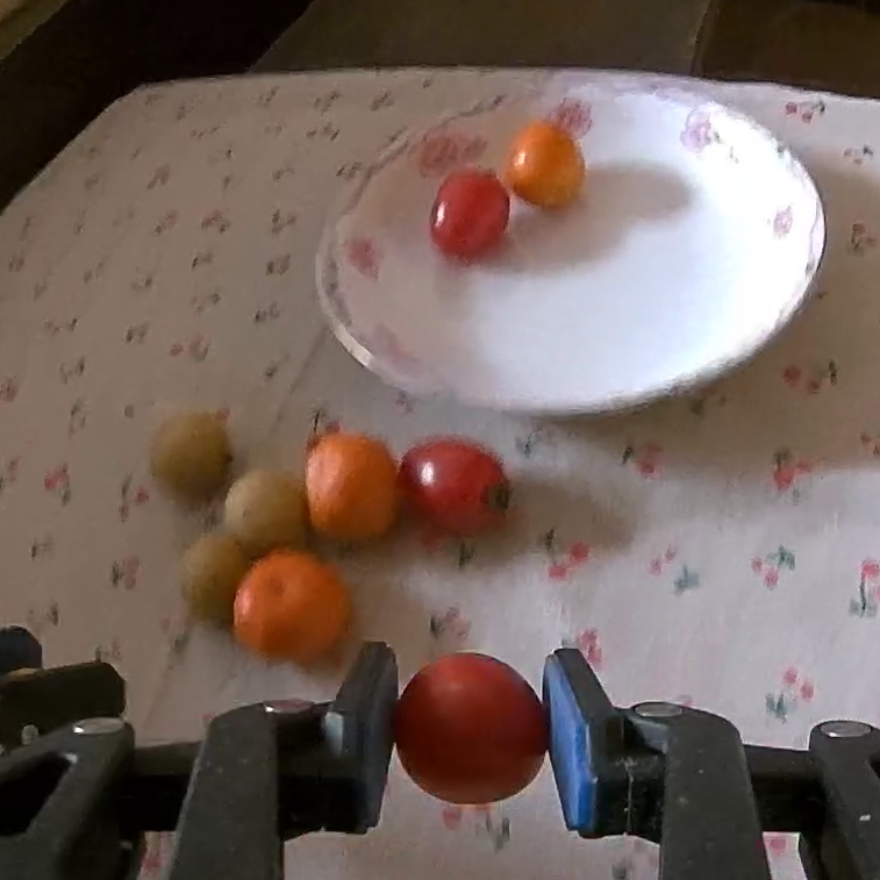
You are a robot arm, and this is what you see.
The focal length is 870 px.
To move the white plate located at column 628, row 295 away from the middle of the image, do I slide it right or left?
right
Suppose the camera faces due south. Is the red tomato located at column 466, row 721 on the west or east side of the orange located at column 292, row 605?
west
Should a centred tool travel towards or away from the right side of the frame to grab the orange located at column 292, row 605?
away from
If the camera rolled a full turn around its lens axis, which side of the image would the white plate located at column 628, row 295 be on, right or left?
right
